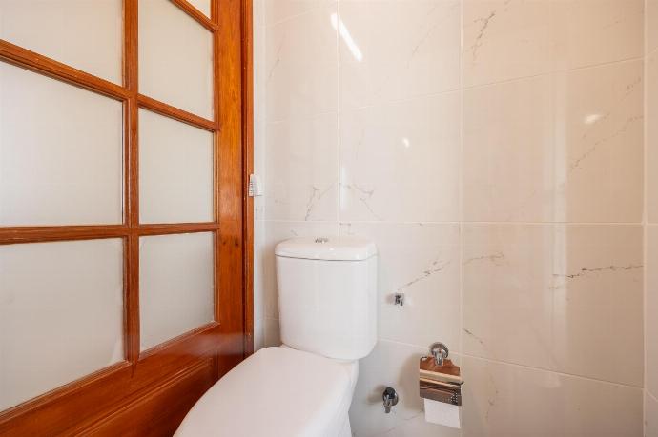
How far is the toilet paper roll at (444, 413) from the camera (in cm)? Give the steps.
Edges: (424, 409), (460, 418)
True size ≈ 10.8 cm
Size in pixels = √((460 − 424)² + (418 − 409)²) = 37 px
Focal length ≈ 290 px
Distance = focal length × true size / size in pixels = 290 × 10.8 / 37 = 84.6 cm
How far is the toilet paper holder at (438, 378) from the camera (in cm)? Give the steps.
Edges: (440, 342), (441, 402)
True size ≈ 17.7 cm
Size in pixels = √((441 − 440)² + (402 − 342)²) = 60 px
Distance = focal length × true size / size in pixels = 290 × 17.7 / 60 = 85.5 cm
